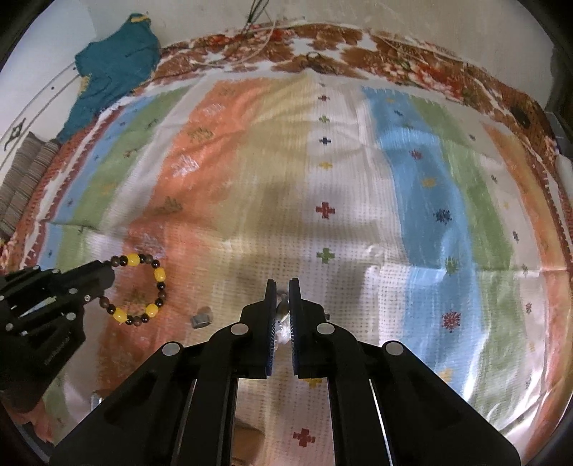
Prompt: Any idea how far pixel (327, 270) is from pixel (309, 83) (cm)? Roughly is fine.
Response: About 35 centimeters.

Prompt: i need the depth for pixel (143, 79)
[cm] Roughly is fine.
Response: Somewhere near 47 centimeters.

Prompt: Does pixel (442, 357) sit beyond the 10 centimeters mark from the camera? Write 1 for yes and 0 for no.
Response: 1

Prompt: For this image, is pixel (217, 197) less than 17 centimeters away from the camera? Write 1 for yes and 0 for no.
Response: 0

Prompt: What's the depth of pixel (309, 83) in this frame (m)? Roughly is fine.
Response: I'd estimate 0.35 meters.

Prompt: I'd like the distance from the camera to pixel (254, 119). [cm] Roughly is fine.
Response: Approximately 31 centimeters.

